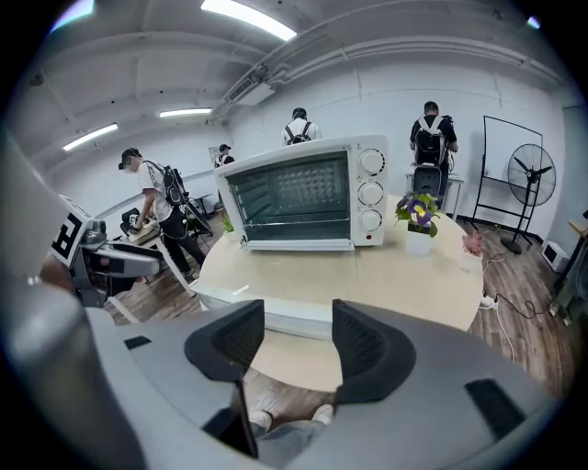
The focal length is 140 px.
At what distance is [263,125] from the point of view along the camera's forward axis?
3108 mm

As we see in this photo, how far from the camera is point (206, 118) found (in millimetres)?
2997

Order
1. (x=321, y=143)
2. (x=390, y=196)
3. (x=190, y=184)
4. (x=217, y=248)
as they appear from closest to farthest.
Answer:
(x=321, y=143)
(x=217, y=248)
(x=390, y=196)
(x=190, y=184)

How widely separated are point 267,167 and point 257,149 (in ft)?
13.372

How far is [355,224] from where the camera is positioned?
307 millimetres

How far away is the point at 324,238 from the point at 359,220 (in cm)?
10.5

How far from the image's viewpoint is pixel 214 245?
1.762 feet

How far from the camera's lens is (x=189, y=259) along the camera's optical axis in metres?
2.111

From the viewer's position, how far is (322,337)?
174 millimetres

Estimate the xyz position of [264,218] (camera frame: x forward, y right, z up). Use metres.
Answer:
(0.529, -0.131, 0.057)

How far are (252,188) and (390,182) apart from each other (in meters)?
2.577

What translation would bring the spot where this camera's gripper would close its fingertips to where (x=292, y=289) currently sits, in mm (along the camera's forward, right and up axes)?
(173, -4, -67)

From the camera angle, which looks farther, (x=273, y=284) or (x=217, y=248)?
(x=217, y=248)

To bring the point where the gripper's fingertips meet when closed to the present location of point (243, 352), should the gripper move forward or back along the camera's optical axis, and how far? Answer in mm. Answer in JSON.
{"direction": "back", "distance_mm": 33}

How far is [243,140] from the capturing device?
12.263 feet

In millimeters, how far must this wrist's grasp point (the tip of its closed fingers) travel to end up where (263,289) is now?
213

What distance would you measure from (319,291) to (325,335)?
0.323 feet

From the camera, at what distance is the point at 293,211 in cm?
59.3

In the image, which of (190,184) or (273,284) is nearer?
(273,284)

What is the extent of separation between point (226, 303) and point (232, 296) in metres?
0.017

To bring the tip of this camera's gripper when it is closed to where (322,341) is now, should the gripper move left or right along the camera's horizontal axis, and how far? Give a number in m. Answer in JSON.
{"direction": "right", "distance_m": 0.043}

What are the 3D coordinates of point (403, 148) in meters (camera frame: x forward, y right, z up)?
(1.761, 1.758, 1.404)

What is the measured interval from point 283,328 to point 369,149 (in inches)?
13.56

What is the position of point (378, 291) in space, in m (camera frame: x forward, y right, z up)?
(0.233, 0.153, -0.113)

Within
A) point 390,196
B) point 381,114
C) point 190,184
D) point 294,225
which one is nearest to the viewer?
point 294,225

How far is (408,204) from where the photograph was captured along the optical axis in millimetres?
246

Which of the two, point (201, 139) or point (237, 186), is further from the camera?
point (201, 139)
